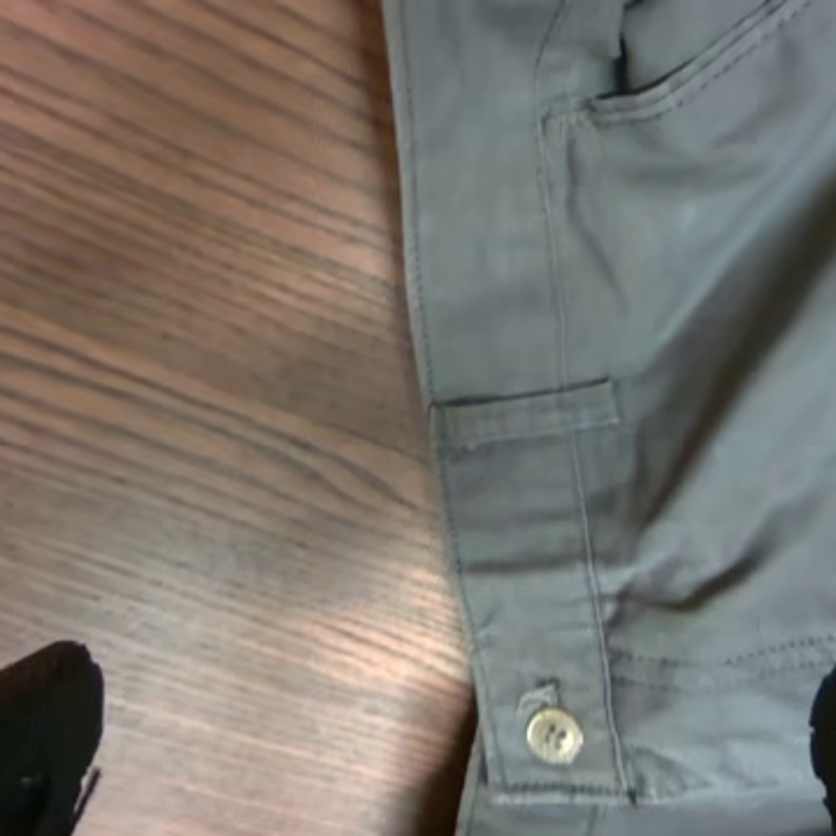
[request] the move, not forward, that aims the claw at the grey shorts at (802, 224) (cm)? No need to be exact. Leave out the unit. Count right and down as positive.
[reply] (+9, -3)
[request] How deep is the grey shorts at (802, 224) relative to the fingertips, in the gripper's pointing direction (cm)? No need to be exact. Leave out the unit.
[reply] 13
